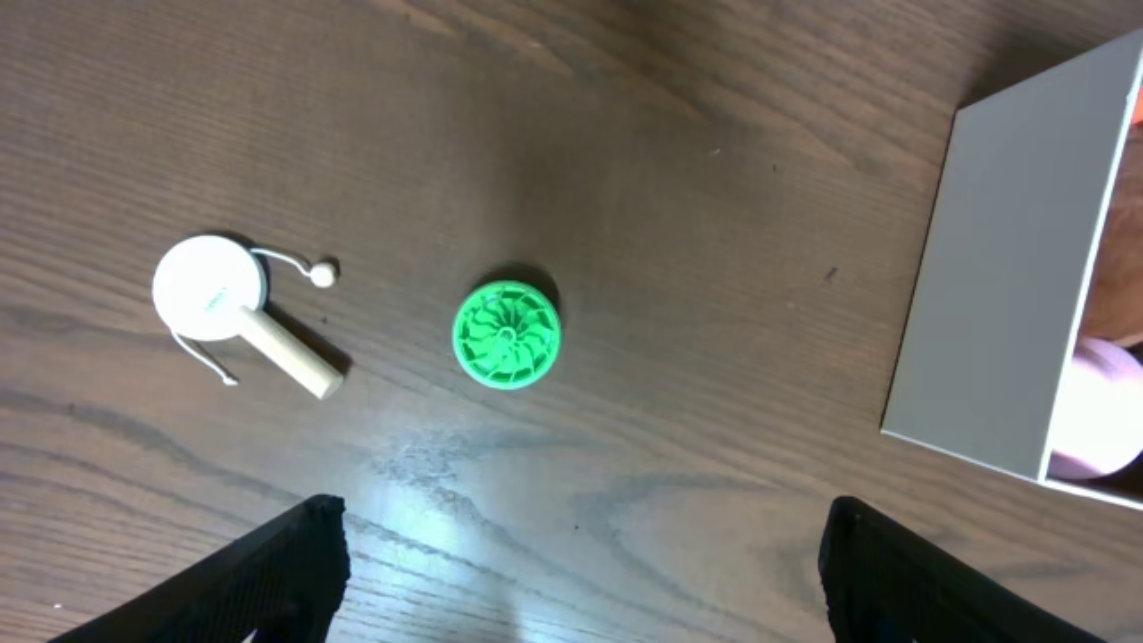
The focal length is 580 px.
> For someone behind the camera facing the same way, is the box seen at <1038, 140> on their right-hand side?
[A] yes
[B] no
[A]
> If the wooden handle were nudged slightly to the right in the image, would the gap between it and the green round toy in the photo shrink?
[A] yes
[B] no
[A]
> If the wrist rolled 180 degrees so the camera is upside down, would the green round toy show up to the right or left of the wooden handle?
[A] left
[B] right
[A]
